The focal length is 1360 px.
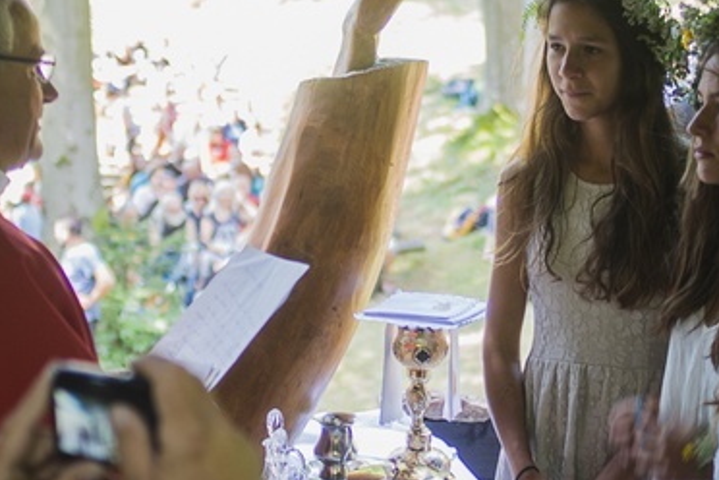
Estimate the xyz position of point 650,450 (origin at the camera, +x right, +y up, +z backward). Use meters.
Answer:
(0.48, -0.35, -2.23)

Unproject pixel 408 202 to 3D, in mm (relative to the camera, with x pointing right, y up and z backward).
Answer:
(455, 348, -12518)

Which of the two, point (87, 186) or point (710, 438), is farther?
point (87, 186)

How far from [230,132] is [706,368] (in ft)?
30.0

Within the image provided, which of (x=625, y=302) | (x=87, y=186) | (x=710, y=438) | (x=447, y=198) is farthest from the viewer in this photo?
(x=447, y=198)

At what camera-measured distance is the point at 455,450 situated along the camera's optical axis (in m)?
3.12

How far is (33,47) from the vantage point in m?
2.12

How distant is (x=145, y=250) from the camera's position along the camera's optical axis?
9406 mm

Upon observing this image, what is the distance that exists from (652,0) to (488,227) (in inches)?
342

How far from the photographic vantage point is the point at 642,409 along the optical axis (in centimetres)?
239

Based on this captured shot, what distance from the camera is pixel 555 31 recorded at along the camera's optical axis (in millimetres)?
2704

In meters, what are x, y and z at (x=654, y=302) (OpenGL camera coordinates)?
(0.57, -0.12, -2.60)

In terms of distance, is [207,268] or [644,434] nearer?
[644,434]

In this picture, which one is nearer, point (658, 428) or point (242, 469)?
point (242, 469)

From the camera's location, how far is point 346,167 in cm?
277

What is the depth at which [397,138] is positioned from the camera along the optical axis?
111 inches

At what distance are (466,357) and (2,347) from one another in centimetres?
797

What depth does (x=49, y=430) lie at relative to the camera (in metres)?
0.96

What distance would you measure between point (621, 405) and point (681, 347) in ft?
0.69

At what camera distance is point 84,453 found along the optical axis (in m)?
0.93

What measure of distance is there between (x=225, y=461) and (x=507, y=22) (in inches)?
409

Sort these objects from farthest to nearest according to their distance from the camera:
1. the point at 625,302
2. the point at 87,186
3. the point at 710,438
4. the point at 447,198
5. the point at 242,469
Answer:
1. the point at 447,198
2. the point at 87,186
3. the point at 625,302
4. the point at 710,438
5. the point at 242,469

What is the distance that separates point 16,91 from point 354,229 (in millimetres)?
894
